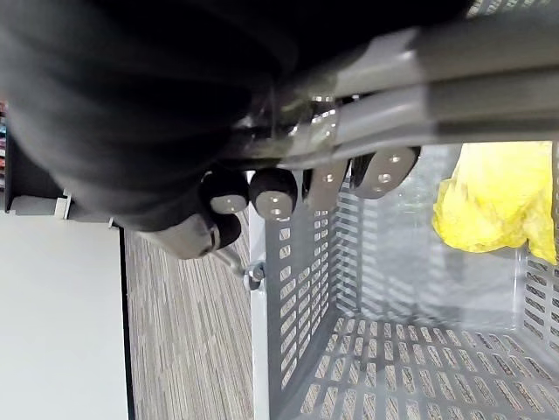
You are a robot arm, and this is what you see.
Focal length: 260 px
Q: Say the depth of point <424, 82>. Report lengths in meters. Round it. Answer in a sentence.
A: The depth of point <424, 82> is 0.05 m.
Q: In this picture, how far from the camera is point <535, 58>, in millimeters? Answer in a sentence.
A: The estimated depth of point <535, 58> from the camera is 43 mm.
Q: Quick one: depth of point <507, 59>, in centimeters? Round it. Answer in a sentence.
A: From where the picture was taken, point <507, 59> is about 4 cm away.
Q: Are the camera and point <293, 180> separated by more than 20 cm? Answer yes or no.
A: no
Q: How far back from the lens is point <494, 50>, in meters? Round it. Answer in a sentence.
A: The depth of point <494, 50> is 0.04 m.
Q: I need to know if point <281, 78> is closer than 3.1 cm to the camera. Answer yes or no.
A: no
